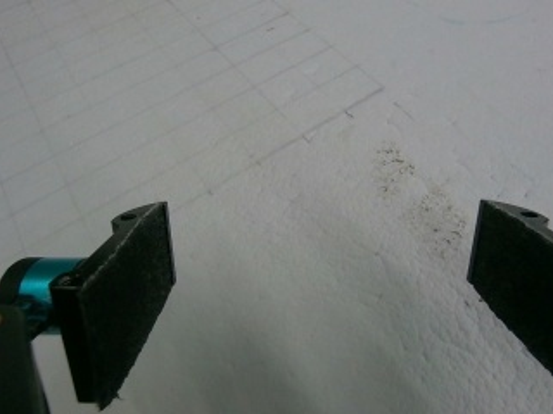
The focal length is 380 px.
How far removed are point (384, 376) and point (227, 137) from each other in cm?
11.3

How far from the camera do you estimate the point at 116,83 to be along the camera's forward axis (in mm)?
192

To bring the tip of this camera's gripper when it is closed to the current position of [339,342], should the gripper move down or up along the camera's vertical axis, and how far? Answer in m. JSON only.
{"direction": "down", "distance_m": 0.037}

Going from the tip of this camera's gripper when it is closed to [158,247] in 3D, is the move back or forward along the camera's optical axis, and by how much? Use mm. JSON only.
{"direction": "back", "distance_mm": 19}

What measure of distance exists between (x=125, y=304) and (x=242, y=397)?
57 mm

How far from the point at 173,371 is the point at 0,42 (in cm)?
21.9

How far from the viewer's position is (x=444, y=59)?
18.4cm

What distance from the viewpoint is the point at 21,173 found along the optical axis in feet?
0.55

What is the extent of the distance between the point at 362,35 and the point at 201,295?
6.15 inches

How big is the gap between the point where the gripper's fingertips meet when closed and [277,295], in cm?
3.1

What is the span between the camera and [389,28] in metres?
0.20

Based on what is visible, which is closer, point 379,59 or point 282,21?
point 379,59

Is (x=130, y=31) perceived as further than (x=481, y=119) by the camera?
Yes

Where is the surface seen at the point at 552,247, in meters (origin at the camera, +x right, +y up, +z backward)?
(0.053, -0.008, -0.072)

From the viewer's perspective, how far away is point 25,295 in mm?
70

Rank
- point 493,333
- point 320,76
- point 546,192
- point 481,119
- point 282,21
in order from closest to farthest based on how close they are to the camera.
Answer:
point 493,333 < point 546,192 < point 481,119 < point 320,76 < point 282,21

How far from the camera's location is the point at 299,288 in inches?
5.11

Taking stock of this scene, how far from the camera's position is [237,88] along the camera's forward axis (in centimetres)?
18.3

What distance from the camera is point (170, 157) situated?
6.48 inches

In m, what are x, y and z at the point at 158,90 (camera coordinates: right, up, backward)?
(-0.059, 0.058, -0.187)

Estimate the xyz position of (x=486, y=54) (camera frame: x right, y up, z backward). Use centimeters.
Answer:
(10.4, 7.6, -18.3)

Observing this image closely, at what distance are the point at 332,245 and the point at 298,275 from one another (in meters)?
0.02

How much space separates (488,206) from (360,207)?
57 mm

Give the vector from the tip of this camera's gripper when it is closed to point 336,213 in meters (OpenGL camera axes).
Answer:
(0.013, 0.004, -0.032)

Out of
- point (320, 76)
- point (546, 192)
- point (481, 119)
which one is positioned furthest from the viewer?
point (320, 76)

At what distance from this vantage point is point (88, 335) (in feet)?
0.21

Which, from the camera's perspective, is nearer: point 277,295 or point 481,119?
point 277,295
